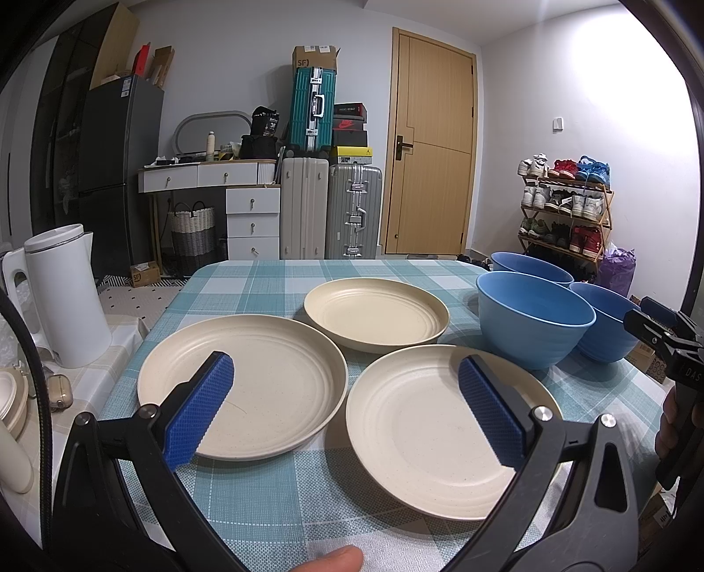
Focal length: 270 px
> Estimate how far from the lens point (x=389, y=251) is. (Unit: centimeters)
288.4
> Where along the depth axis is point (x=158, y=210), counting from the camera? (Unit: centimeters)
194.7
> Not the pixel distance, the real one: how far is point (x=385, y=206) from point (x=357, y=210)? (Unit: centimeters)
76.3
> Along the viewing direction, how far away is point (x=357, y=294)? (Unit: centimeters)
50.5
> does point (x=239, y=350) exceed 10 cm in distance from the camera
yes
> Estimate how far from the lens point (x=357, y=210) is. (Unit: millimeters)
2027
